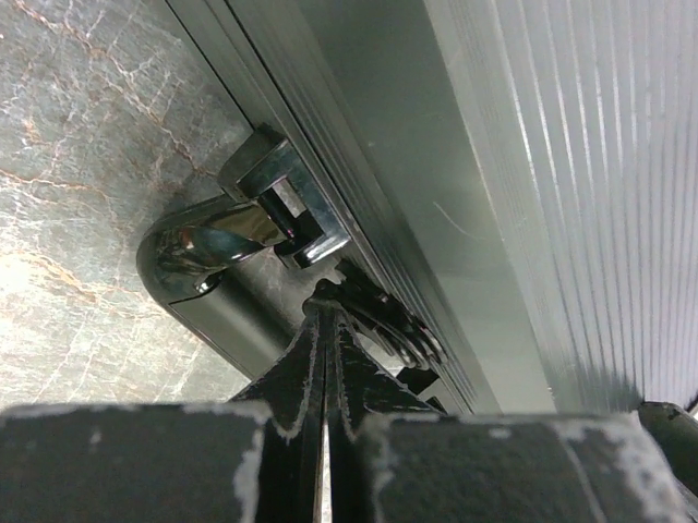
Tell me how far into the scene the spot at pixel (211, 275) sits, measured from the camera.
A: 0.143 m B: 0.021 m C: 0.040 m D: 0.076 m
A: 0.143 m
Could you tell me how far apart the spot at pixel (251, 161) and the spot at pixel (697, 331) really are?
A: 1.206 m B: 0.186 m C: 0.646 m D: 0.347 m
B: 0.186 m
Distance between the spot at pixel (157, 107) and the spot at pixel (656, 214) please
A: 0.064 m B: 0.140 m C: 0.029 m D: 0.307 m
B: 0.140 m
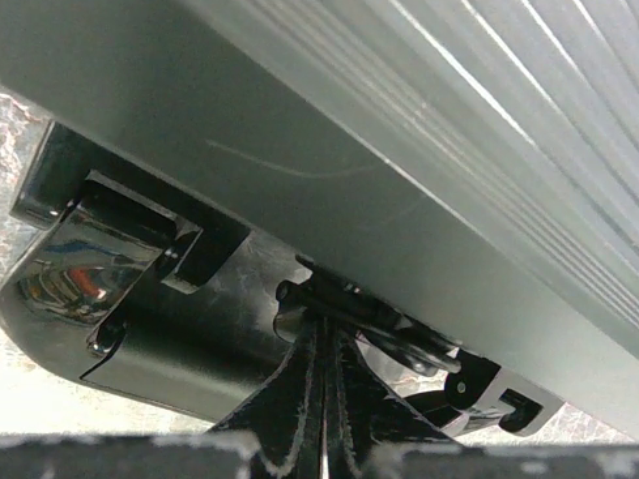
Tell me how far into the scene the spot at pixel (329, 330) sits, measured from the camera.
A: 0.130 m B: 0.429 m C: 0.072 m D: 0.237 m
A: 0.130 m
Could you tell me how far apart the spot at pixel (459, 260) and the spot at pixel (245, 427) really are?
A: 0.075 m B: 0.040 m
B: 0.040 m
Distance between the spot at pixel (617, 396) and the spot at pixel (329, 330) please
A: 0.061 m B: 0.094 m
A: 0.061 m
